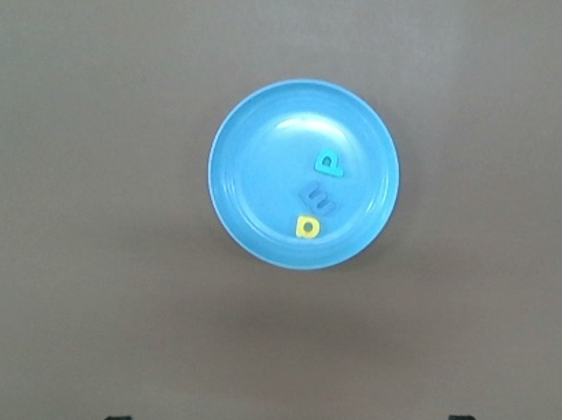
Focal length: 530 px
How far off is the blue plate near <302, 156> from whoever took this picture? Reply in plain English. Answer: The blue plate near <302, 156> has a depth from the camera of 56.3 cm.
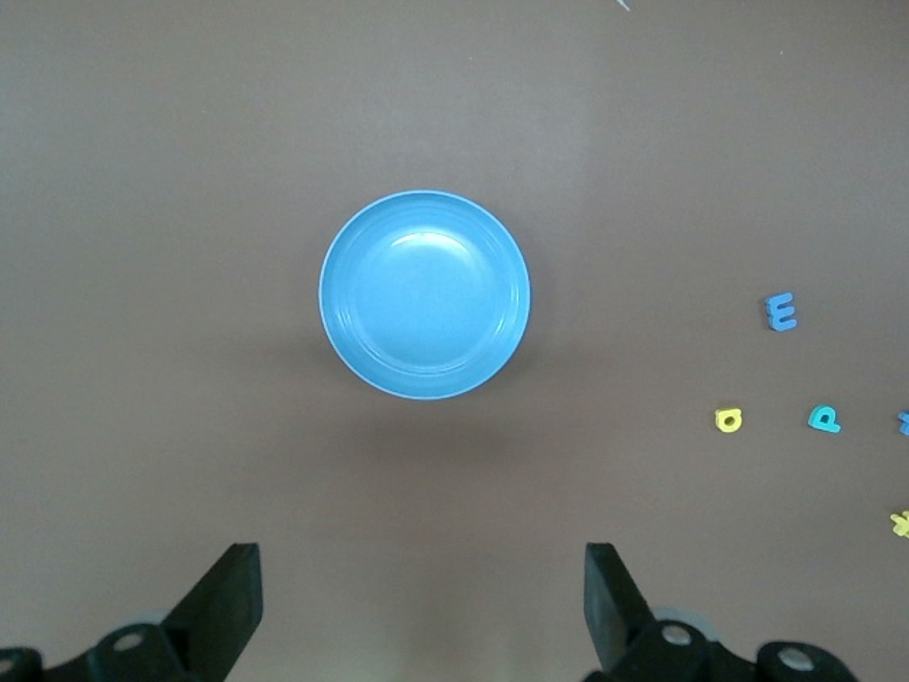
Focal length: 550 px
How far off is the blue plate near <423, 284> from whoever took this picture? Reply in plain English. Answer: The blue plate near <423, 284> has a depth from the camera of 53.0 cm.
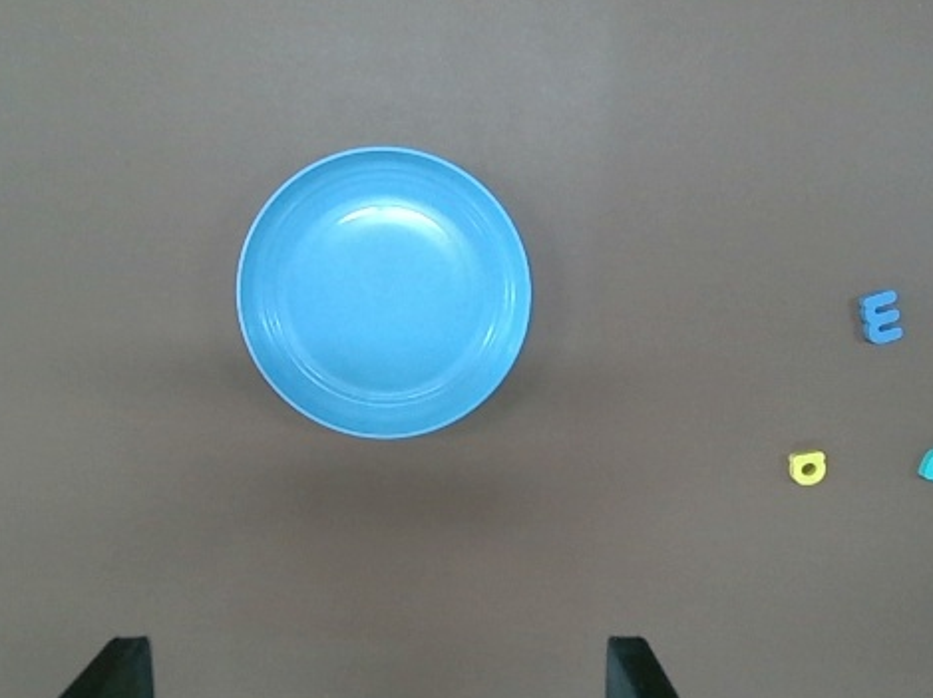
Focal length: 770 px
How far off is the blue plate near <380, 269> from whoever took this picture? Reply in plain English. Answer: The blue plate near <380, 269> has a depth from the camera of 53.1 cm.
